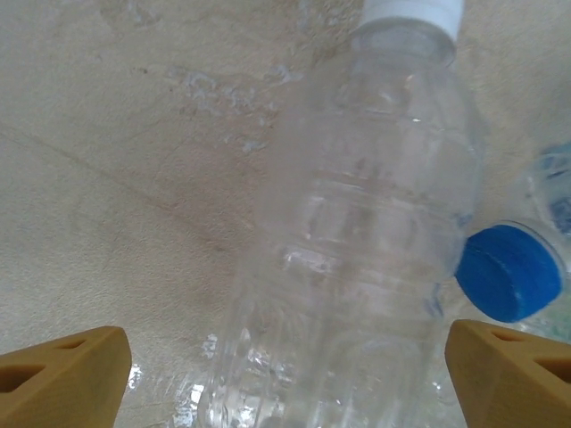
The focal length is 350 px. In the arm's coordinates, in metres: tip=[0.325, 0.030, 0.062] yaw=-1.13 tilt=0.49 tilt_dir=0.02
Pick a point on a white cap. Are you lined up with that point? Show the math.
White cap: pixel (442, 13)
Going straight down, the gripper lands at: (261, 297)
Gap right in the picture ≈ 0.049 m
Gap up in the picture ≈ 0.094 m
Picture right, in the arm's axes = (cos(yaw), sin(yaw)) = (cos(-1.13), sin(-1.13)) = (0.427, -0.904)
Picture up, in the arm's axes = (-sin(yaw), cos(yaw)) = (0.904, 0.427)
Move = gap right × picture right + gap up × picture up = 0.049 × (0.427, -0.904) + 0.094 × (0.904, 0.427) = (0.106, -0.004) m
New position = tip + move = (0.325, 0.030) + (0.106, -0.004) = (0.431, 0.026) m
Distance to move = √(0.106² + (-0.004)²) = 0.106 m
Lined up (within 0.02 m)? 0.106 ≥ 0.02, so no
